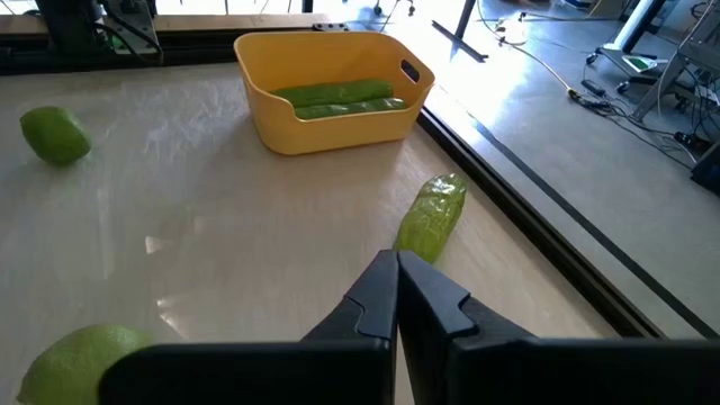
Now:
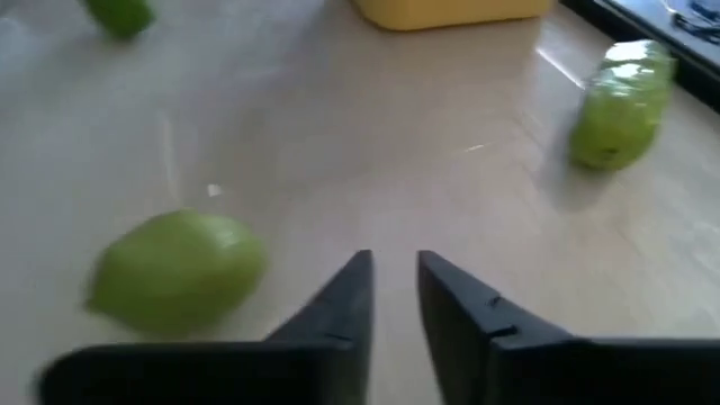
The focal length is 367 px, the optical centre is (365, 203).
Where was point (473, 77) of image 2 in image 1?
[341, 194]
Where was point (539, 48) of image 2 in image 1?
[397, 168]
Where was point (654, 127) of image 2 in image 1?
[440, 243]
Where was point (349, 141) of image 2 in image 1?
[237, 252]
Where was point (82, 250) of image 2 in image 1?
[16, 352]
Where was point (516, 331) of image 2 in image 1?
on the gripper
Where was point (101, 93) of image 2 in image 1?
[40, 216]
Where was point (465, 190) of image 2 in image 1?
[317, 289]
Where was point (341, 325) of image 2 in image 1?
on the gripper
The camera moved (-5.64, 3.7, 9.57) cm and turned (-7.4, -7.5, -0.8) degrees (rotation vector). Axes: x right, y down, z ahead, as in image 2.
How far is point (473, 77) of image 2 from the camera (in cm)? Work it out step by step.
Match in image 1: (341, 194)
Lens distortion: small
Without the rotation = (341, 194) rotated by (7.4, 7.5, 0.8) degrees = (390, 146)
Parallax in x = 390 - 473 = -83 px
Pixels from centre = 390 - 365 = 25 px
Depth = (focal length * move right - pixels from centre * move ahead) / parallax = (367 * (-5.64) - 25 * 9.57) / (-83) = (-2069.88 - 239.25) / (-83) = -2309.13 / (-83) = 27.8 cm
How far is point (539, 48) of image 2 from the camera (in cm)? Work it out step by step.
Match in image 1: (397, 168)
Lens distortion: small
Without the rotation = (397, 168) rotated by (7.4, 7.5, 0.8) degrees = (448, 119)
Parallax in x = 448 - 539 = -91 px
Pixels from centre = 448 - 365 = 83 px
Depth = (focal length * move right - pixels from centre * move ahead) / parallax = (367 * (-5.64) - 83 * 9.57) / (-91) = (-2069.88 - 794.31) / (-91) = -2864.19 / (-91) = 31.5 cm
